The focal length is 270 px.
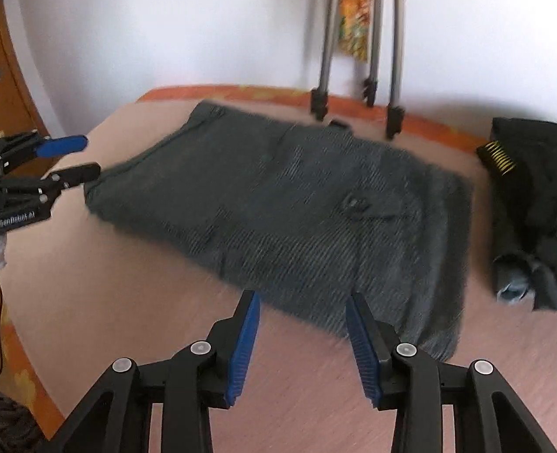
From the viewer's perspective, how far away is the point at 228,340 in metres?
0.082

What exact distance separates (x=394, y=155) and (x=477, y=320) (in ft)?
0.573

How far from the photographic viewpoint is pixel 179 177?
11.04 inches

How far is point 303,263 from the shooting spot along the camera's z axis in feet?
0.652

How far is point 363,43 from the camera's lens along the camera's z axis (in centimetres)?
30.6

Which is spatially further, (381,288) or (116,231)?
(116,231)

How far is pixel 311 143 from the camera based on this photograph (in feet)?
0.891

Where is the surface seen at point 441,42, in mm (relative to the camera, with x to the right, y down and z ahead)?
(229, -267, 267)

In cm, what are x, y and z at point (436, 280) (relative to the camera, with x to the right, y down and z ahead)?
(11.6, 4.1, 17.2)

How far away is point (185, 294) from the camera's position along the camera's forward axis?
21.3 cm

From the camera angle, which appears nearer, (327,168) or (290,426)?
(290,426)

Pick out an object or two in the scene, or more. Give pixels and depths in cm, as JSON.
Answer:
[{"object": "pink-sheeted bed", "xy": [122, 296], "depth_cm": 21.5}]

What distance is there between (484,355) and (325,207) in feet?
0.627

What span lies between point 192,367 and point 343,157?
0.241 meters

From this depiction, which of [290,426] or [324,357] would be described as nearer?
[290,426]

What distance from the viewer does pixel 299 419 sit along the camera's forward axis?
145mm

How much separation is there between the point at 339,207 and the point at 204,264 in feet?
0.413

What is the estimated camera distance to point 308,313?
0.556 ft
